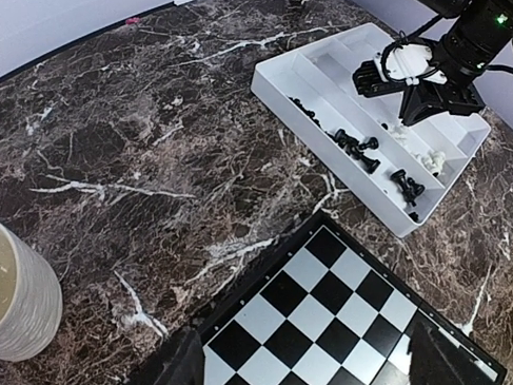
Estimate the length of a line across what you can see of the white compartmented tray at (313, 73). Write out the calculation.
True span ≈ 26.5 cm
Edge pixels: (307, 45), (449, 187)
Span in pixels = √((449 - 307)² + (187 - 45)²) = 201 px
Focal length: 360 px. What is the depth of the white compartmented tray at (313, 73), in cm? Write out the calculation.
Distance = focal length × true span / span in pixels = 360 × 26.5 / 201 = 47.5 cm
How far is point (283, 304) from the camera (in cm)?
29.0
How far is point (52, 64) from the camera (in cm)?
37.6
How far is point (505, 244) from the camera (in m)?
0.43
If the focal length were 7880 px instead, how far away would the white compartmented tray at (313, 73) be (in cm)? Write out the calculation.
Distance = focal length × true span / span in pixels = 7880 × 26.5 / 201 = 1038.9 cm
